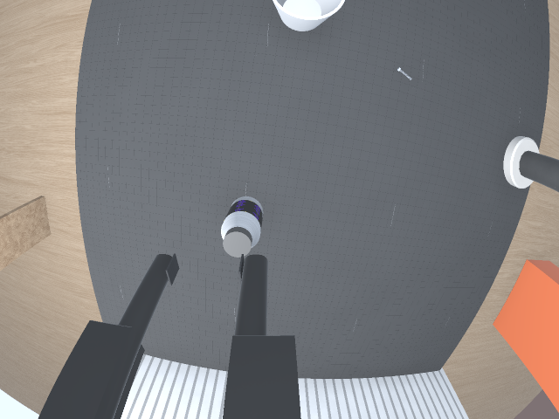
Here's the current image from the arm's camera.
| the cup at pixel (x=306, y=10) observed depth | 278 millimetres |
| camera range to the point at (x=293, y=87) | 316 millimetres |
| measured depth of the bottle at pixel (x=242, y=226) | 289 millimetres |
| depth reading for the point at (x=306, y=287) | 415 millimetres |
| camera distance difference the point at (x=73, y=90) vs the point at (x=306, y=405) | 457 millimetres |
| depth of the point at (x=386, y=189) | 362 millimetres |
